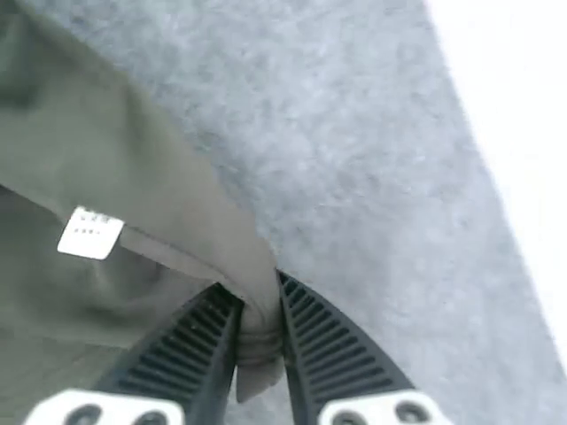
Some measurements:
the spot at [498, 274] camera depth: 32.6 cm
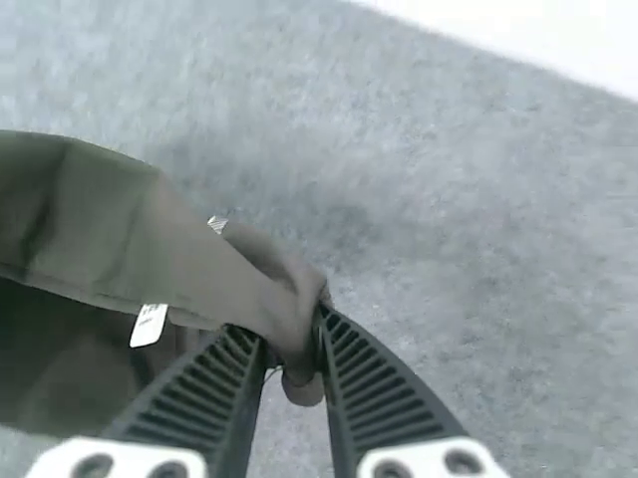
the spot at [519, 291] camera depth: 33.8 cm
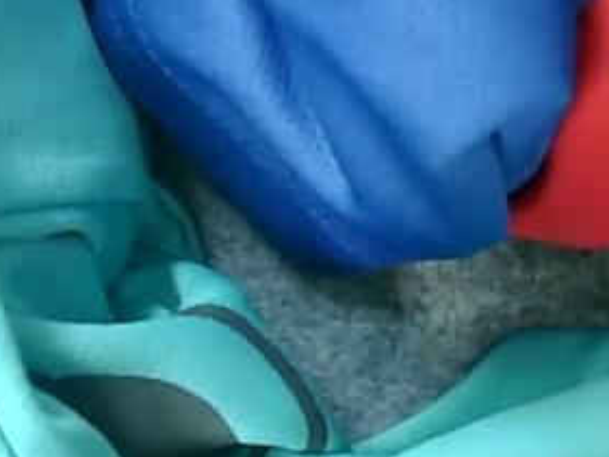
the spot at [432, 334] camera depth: 18.2 cm
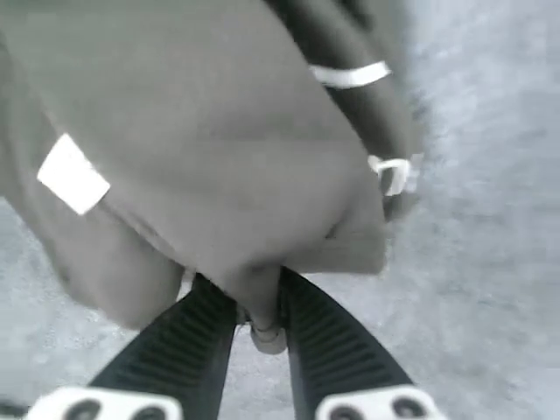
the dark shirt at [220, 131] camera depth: 11.5 cm
